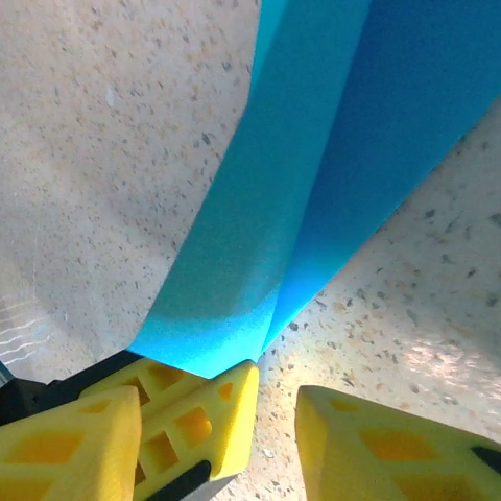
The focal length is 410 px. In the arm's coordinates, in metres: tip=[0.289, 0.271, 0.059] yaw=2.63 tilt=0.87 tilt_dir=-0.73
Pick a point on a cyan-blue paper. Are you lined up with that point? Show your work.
Cyan-blue paper: at (368, 88)
Going straight down, the gripper lands at: (344, 334)
Offset right in the picture ≈ 0.003 m
Offset up in the picture ≈ 0.070 m
Picture right, in the arm's axes = (cos(yaw), sin(yaw)) = (cos(2.63), sin(2.63)) = (-0.872, 0.490)
Picture up, in the arm's axes = (-sin(yaw), cos(yaw)) = (-0.490, -0.872)
Move = offset right × picture right + offset up × picture up = 0.003 × (-0.872, 0.490) + 0.070 × (-0.490, -0.872) = (-0.037, -0.060) m
Target = tip + move = (0.289, 0.271) + (-0.037, -0.060) = (0.252, 0.211) m
Distance to move = √((-0.037)² + (-0.060)²) = 0.070 m
Lined up (within 0.02 m)? 0.070 ≥ 0.02, so no
